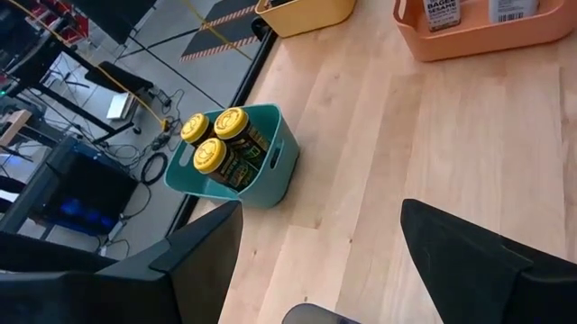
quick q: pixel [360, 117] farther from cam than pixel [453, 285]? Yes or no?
Yes.

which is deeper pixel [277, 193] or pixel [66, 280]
Pixel [277, 193].

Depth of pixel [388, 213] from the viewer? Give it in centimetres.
33.6 cm.

